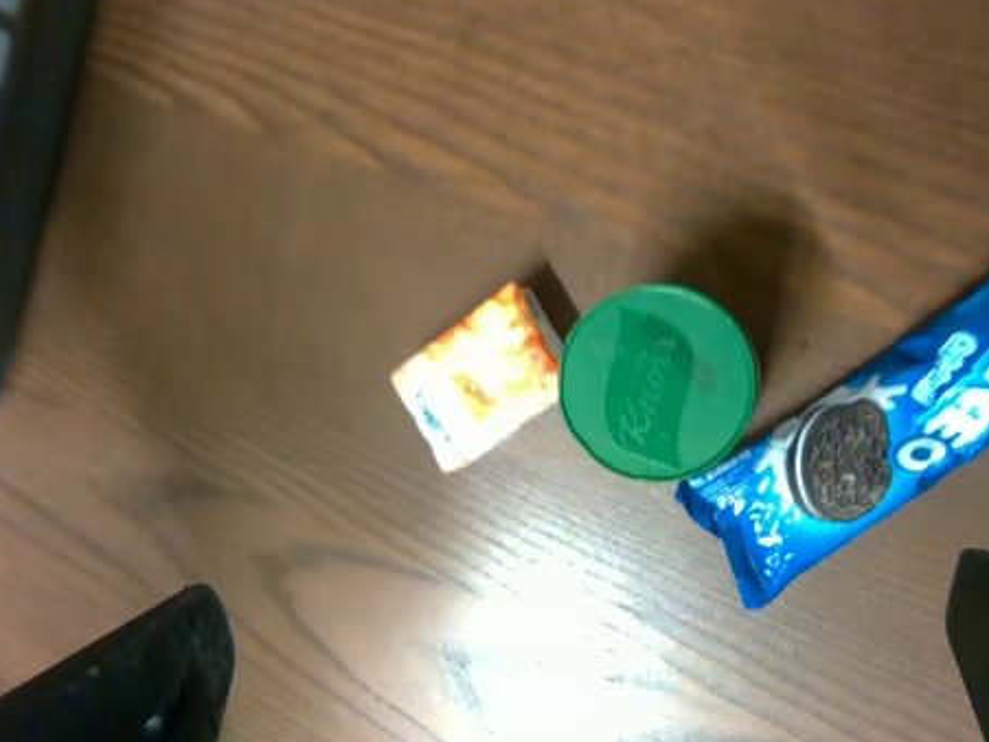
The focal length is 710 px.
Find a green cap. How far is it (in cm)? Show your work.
Location: (656, 352)
Edge pixels: (560, 383), (757, 383)
Apparent size = 757 − 560 = 197 px
Actual size ≈ 6.5 cm
Distance from the camera = focal length × actual size ÷ apparent size = 710 × 6.5 ÷ 197 = 23.4 cm
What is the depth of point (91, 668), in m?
0.071
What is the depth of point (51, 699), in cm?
6.6
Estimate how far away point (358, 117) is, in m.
0.354
